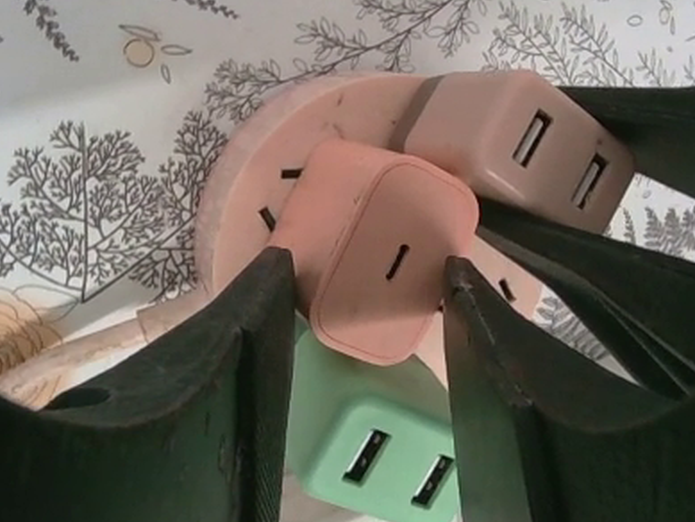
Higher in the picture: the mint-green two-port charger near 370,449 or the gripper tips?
The gripper tips.
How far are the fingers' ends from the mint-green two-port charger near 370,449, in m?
0.038m.
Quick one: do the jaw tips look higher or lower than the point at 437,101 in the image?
Lower.
